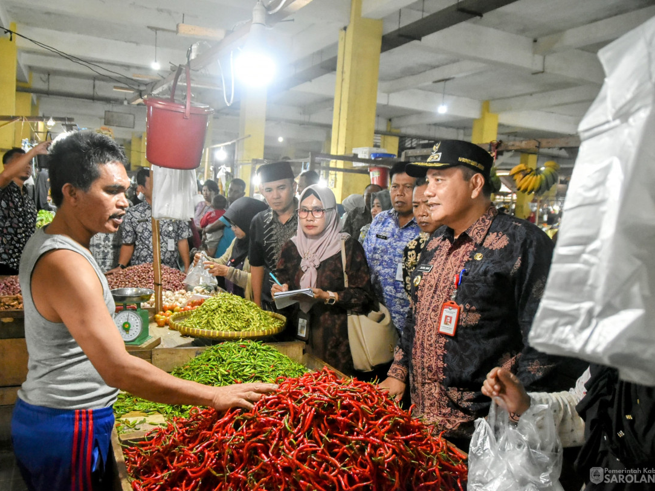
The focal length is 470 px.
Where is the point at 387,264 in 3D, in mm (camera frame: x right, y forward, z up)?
(456, 3624, -144)

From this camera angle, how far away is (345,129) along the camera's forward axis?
8.30m

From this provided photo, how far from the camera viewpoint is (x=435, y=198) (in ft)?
7.40

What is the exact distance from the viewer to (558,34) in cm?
972

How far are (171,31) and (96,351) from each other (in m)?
10.9

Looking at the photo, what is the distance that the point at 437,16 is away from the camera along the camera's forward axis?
7839 mm

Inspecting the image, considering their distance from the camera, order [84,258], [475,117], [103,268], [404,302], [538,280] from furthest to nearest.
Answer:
[475,117] > [103,268] > [404,302] > [538,280] > [84,258]

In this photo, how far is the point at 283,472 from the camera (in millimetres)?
1410

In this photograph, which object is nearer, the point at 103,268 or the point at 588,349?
the point at 588,349

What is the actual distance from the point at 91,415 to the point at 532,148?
5021mm

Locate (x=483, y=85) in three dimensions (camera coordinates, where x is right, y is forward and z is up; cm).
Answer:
(457, 1392, 470)

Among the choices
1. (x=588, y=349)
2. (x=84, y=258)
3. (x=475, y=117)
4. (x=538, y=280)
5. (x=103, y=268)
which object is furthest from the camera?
(x=475, y=117)

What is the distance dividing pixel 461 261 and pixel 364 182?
666 centimetres

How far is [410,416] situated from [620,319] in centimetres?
117

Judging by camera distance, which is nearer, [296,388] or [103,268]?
[296,388]

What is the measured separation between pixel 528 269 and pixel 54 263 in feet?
5.79

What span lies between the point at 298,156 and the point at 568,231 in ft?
87.2

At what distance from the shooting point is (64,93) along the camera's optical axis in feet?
53.1

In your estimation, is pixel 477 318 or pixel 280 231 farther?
pixel 280 231

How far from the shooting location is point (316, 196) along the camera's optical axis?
10.9 ft

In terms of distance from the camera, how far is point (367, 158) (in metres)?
6.89

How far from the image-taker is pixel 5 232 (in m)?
4.82

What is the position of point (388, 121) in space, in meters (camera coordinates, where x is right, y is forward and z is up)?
(2.59, 20.14, 5.32)
